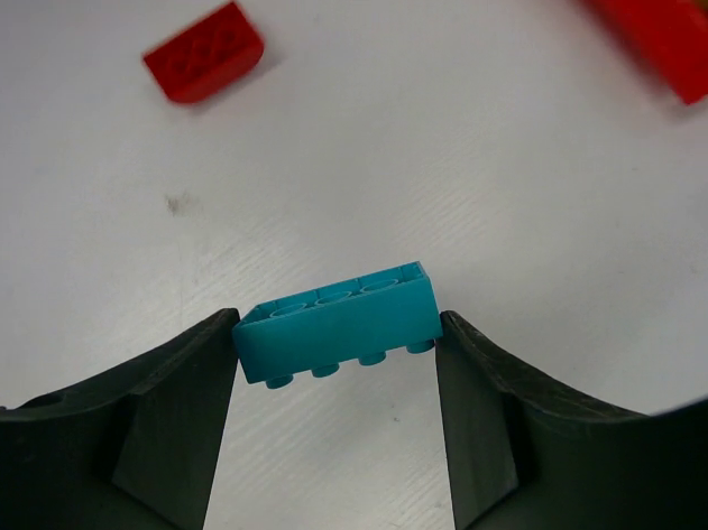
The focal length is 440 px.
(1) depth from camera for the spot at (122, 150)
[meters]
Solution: 0.259 meters
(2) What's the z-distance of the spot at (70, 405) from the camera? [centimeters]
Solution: 6.9 centimeters
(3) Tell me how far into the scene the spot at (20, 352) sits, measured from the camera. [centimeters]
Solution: 24.8 centimeters
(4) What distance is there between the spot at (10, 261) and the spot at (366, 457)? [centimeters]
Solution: 23.6 centimeters
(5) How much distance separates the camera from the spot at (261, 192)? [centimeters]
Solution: 25.7 centimeters
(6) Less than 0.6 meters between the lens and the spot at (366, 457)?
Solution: yep
